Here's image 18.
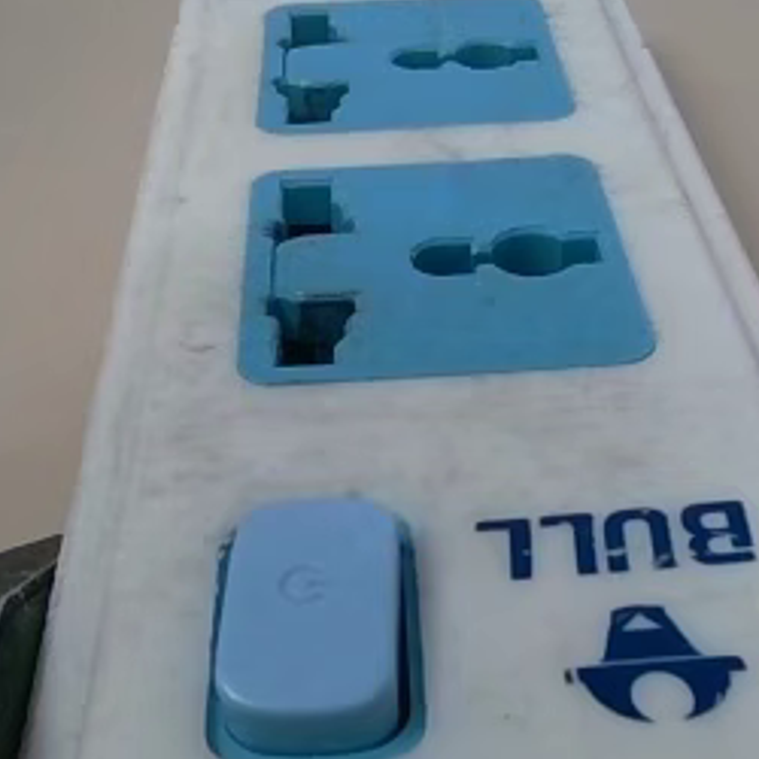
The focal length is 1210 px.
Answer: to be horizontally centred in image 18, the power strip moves left.
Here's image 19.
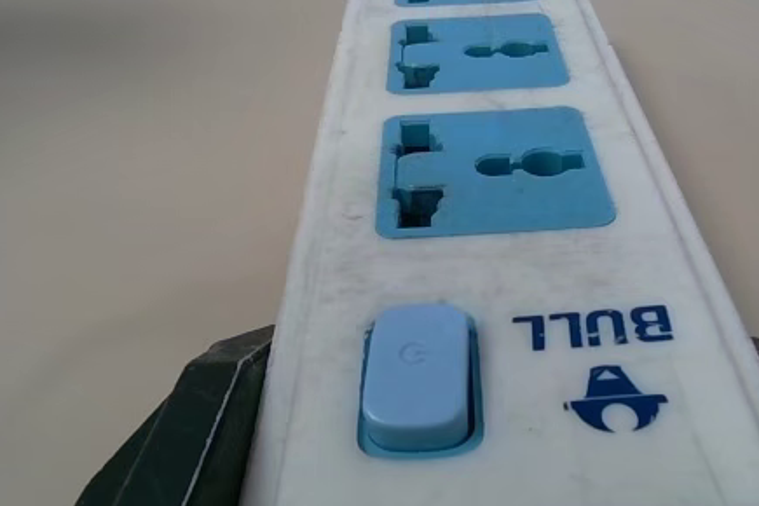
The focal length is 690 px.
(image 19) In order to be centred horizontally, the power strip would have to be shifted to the left.
